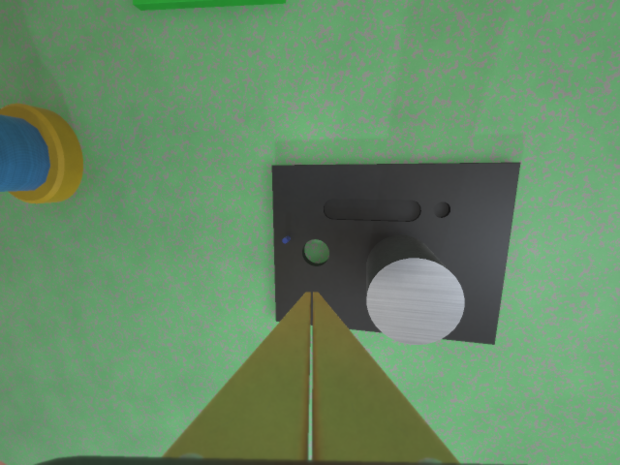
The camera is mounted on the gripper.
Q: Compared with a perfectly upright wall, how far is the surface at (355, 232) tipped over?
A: About 90 degrees.
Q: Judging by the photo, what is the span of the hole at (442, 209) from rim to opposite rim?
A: About 1.2 centimeters.
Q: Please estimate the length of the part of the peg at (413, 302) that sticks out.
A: About 6.3 centimeters.
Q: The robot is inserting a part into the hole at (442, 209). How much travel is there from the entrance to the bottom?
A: About 0.5 centimeters.
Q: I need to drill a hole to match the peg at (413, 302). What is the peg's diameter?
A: About 5.1 centimeters.
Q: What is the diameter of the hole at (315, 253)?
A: About 2.3 centimeters.
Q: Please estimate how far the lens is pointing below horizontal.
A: About 74 degrees.
